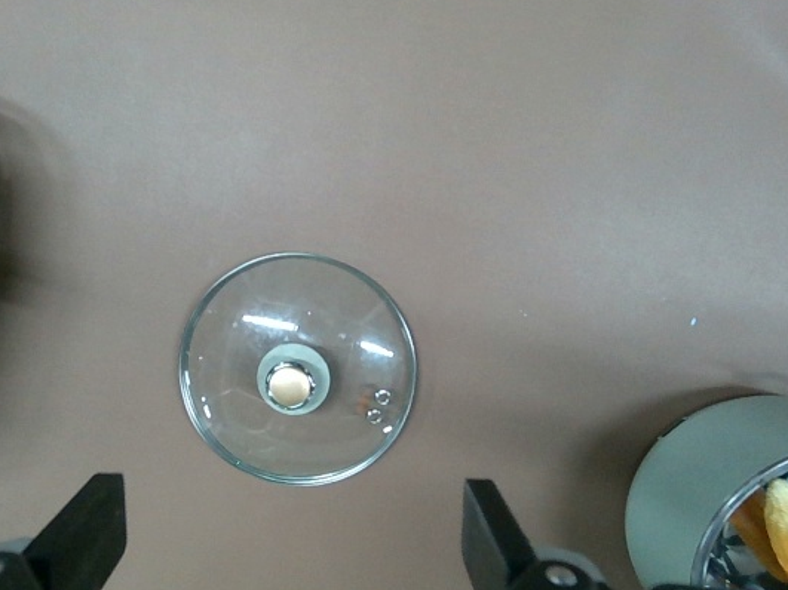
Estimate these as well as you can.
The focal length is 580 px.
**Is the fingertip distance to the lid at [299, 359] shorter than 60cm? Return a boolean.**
True

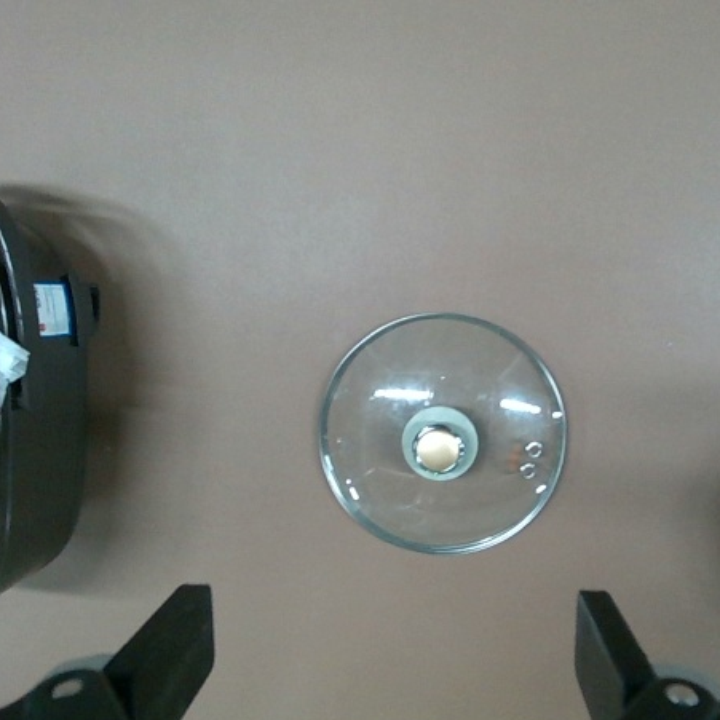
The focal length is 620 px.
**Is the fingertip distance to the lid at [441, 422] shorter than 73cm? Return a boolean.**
True

